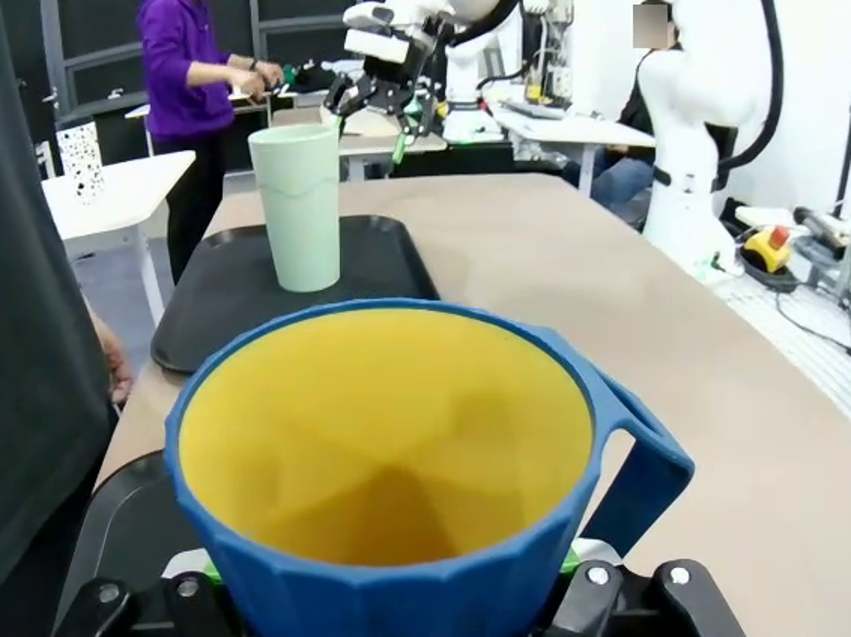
Of the left or right border of the picture, which does the green tumbler sit nearer to?
Left.

With y measured upward from the image's bottom edge, is the y of the cup less than the y of the green tumbler?
Yes.

To slide the green tumbler to the nearest side edge of the photo, which way should it move, left or right?
Left.

